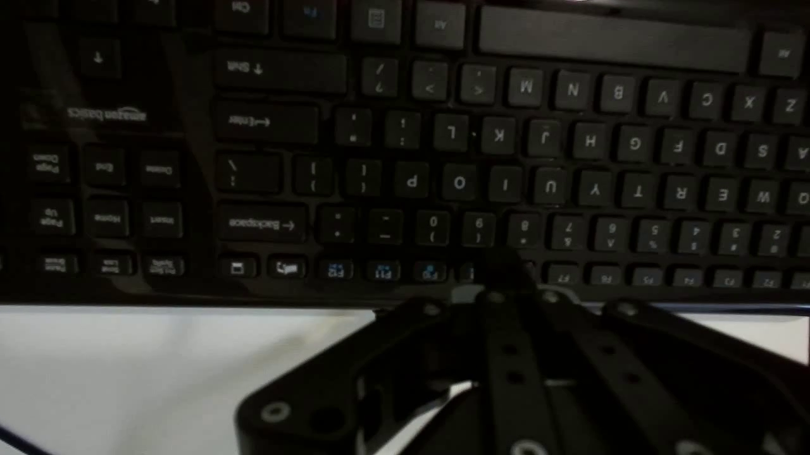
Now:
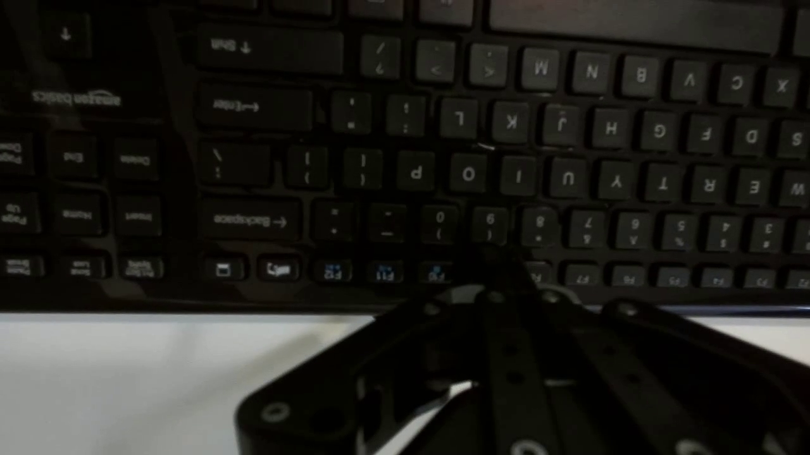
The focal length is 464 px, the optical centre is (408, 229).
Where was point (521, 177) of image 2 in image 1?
[507, 185]
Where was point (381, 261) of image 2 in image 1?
[380, 261]
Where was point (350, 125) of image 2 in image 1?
[352, 138]
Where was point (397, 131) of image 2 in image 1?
[395, 143]
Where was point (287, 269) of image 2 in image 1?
[295, 268]
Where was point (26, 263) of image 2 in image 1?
[62, 261]
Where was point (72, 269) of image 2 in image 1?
[103, 267]
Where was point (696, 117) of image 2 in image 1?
[669, 131]
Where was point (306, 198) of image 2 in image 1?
[312, 204]
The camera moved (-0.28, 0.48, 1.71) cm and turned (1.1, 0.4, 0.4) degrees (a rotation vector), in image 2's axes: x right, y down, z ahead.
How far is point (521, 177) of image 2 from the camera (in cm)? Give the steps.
In image 1: (507, 185)
Lens distortion: small
Corrected for the turn = (507, 185) rotated by (-1.1, -0.4, -0.4) degrees = (503, 193)
Shift in x = 503 - 521 = -18 px
Pixels from centre = 503 - 408 = 95 px
Depth = (focal length * move right - pixels from centre * move ahead) / shift = (464 * (-0.28) - 95 * 1.71) / (-18) = (-129.92 - 162.45) / (-18) = -292.37 / (-18) = 16.2 cm
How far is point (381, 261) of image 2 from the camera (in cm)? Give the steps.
In image 1: (380, 261)
Lens distortion: small
Corrected for the turn = (380, 261) rotated by (-1.1, -0.4, -0.4) degrees = (377, 270)
Shift in y = 270 - 261 = 9 px, too small to triangulate
Depth: about 16.9 cm
